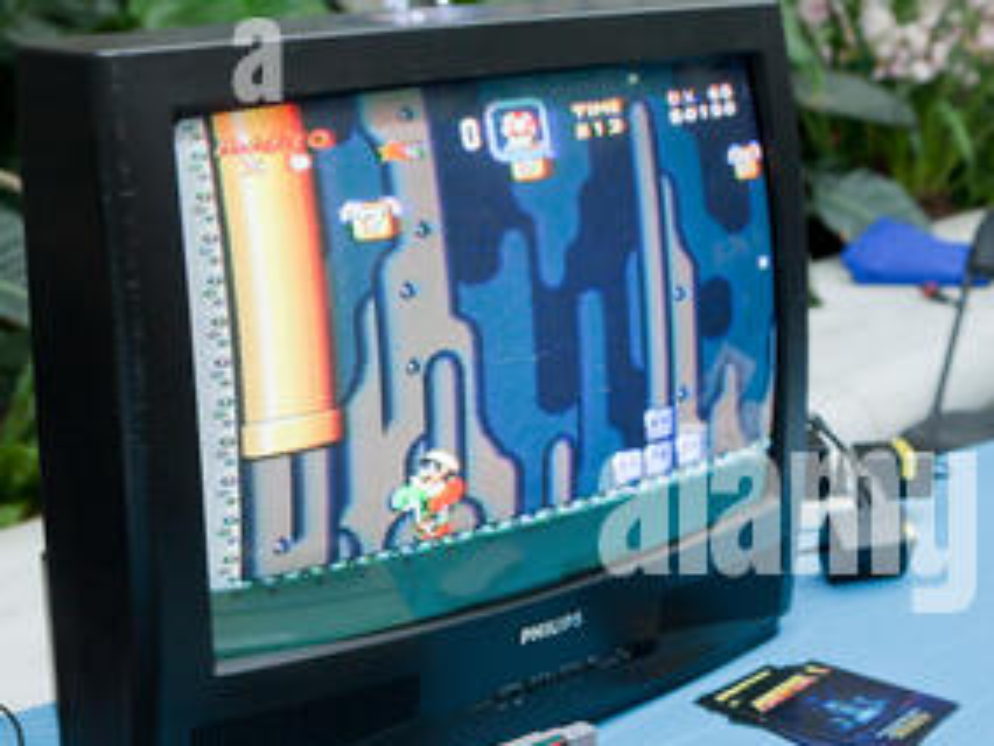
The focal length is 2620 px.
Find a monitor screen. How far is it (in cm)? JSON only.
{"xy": [470, 337], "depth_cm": 204.5}
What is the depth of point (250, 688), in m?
1.983
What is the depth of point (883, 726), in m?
2.195
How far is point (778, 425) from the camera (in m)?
2.329
